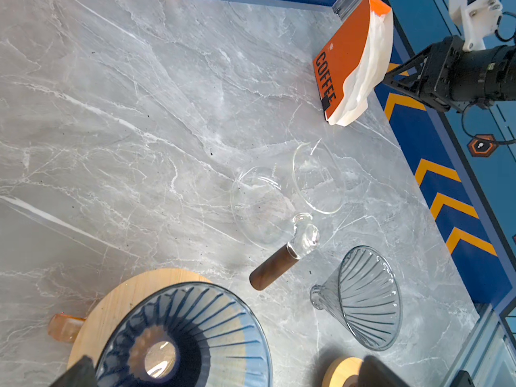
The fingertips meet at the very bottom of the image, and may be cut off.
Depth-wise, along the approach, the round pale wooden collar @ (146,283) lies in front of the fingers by 0.086 metres.
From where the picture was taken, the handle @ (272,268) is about 0.285 metres away.
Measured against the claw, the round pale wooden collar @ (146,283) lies left.
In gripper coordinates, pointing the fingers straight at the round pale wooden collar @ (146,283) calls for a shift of 0.054 metres left and 0.033 metres down.
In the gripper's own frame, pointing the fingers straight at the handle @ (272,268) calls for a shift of 0.048 metres right and 0.085 metres down.
